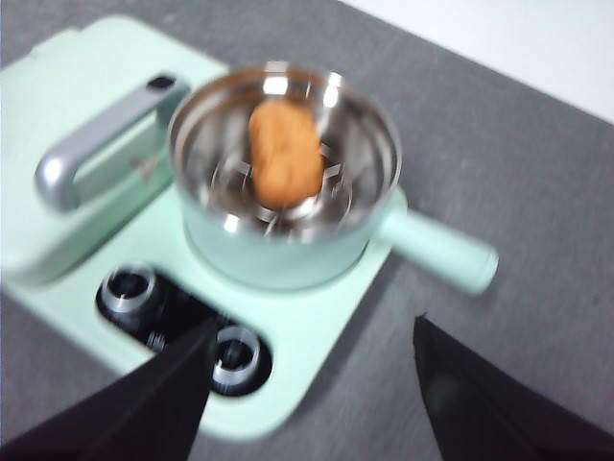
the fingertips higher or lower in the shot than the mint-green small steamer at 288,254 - Lower.
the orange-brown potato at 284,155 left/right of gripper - Left.
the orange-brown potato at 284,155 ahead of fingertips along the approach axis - 18 cm.
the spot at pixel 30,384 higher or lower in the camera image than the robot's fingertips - Lower.
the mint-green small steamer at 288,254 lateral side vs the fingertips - Left.
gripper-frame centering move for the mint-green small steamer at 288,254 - Left: 2 cm / down: 4 cm.
